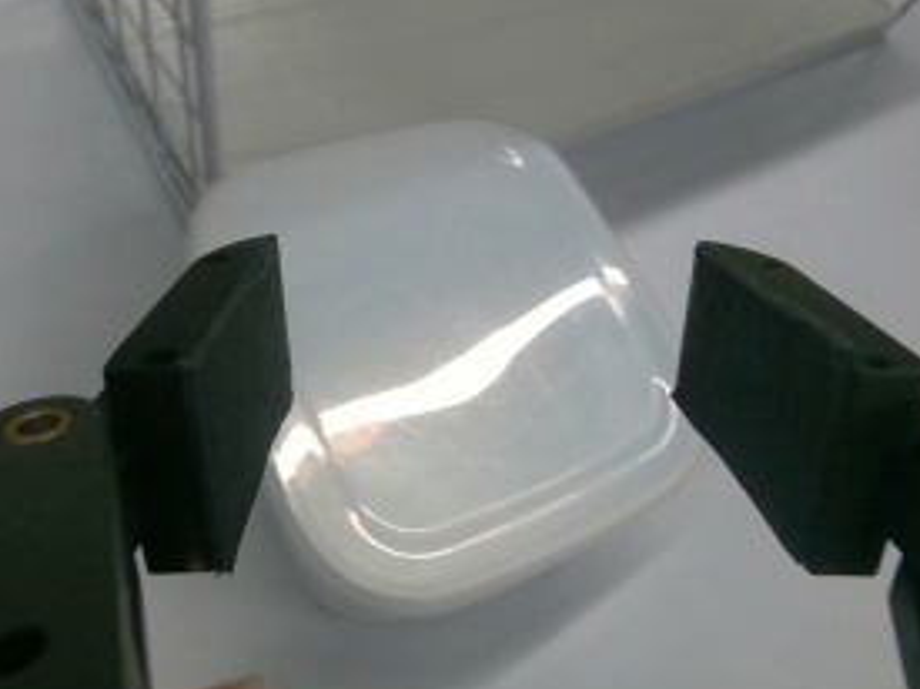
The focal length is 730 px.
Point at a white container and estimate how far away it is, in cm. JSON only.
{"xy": [480, 443], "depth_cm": 17.0}
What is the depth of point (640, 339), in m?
0.193
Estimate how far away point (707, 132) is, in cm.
33.7
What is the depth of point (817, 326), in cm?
8.4
